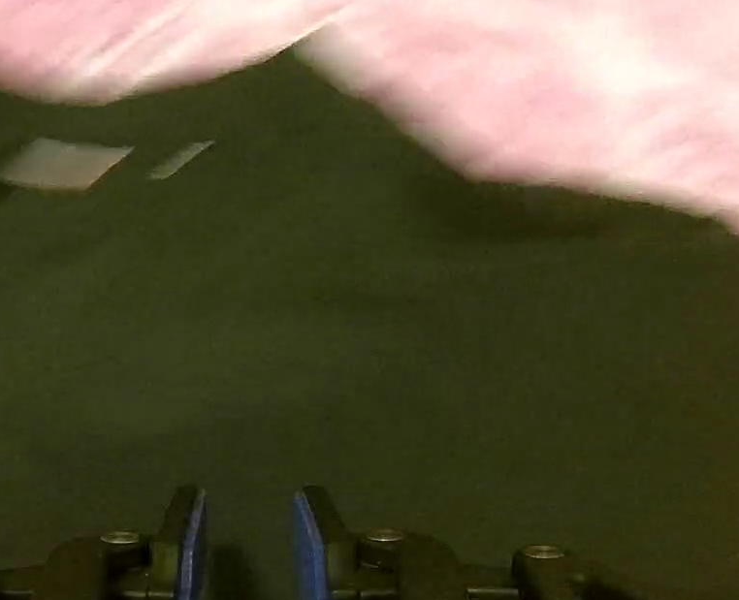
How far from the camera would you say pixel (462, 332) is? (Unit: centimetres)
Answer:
20.3
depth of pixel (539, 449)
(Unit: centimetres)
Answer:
18.9
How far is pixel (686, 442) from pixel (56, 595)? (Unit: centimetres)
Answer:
17.0
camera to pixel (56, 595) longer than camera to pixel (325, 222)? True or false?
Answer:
False.
